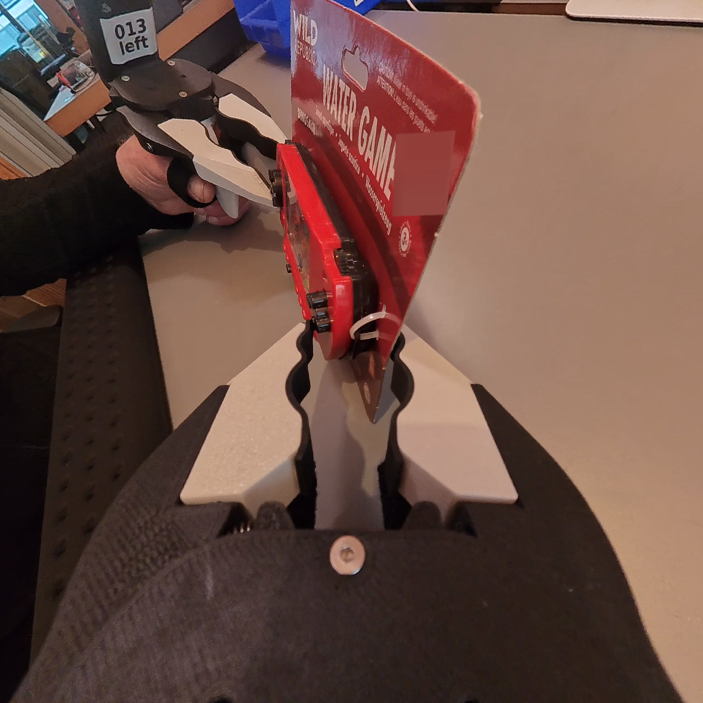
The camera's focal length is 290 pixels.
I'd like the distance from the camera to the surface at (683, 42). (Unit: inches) 8.6 inches, roughly.
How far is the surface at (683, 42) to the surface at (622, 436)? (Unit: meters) 0.306 meters or so.
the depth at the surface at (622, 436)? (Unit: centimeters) Around 12.9 centimeters.
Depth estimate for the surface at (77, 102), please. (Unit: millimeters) That's 578 millimeters.
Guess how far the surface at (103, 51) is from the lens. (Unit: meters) It's about 0.212 meters away.
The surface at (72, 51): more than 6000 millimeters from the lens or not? no
